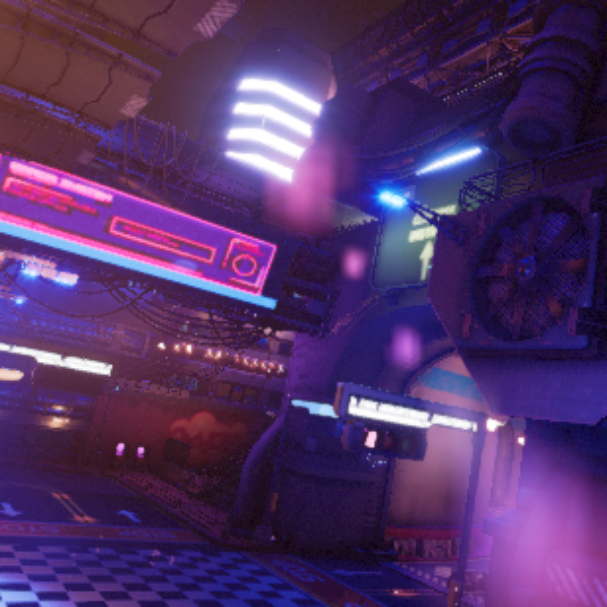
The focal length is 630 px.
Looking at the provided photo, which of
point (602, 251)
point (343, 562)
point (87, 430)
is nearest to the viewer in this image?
point (602, 251)

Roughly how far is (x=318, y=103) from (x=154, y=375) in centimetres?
3037

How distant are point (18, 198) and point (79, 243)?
111 inches

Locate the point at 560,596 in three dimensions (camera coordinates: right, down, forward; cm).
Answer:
(688, 776, 1607)

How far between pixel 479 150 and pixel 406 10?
138ft

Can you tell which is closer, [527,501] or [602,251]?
[602,251]

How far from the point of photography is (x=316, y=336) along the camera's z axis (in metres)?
35.2

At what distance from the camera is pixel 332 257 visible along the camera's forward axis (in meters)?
33.5

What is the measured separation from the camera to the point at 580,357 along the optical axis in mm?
13916

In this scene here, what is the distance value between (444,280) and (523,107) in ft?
22.0

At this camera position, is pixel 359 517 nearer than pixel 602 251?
No

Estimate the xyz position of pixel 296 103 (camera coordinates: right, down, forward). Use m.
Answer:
(-0.28, -19.24, 60.92)

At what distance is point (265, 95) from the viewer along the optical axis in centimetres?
5960

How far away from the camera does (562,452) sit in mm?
17088

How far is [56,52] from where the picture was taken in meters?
13.8

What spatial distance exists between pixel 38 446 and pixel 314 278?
76.7 ft

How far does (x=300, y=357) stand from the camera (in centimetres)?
3609

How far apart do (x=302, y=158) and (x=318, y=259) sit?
22.0 ft

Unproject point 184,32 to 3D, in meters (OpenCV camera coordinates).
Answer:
(-2.09, -4.95, 11.81)

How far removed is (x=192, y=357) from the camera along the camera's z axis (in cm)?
5493

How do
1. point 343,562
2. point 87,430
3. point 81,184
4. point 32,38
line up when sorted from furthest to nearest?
1. point 87,430
2. point 343,562
3. point 81,184
4. point 32,38

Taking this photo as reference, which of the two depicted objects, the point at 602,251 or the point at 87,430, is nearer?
the point at 602,251

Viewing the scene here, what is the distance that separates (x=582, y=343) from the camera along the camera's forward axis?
13215 mm
